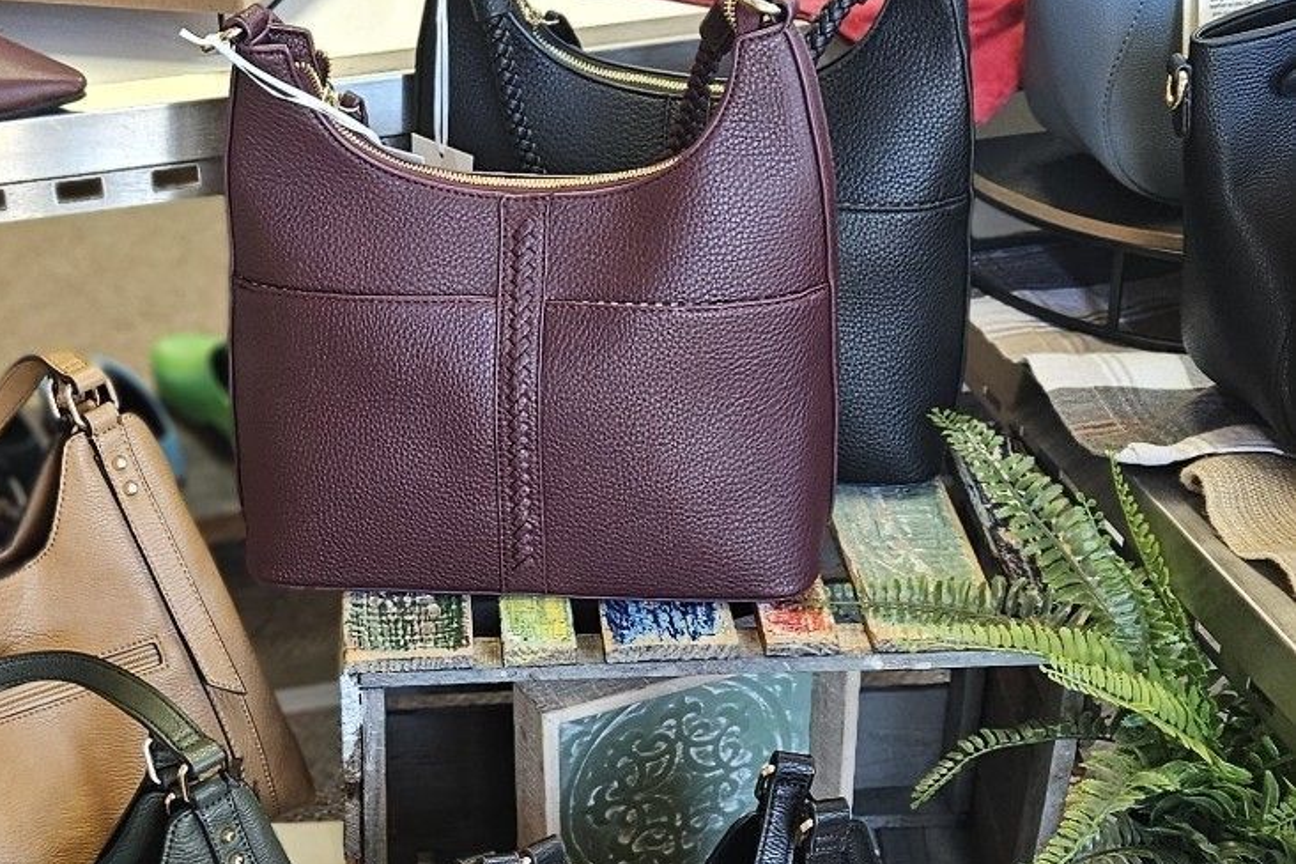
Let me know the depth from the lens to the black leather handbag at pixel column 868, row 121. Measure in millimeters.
Along the camera's viewing axis, the black leather handbag at pixel column 868, row 121 is 1424mm out.
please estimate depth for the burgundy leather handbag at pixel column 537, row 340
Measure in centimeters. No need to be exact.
In this image, the depth of the burgundy leather handbag at pixel column 537, row 340 is roughly 138cm.
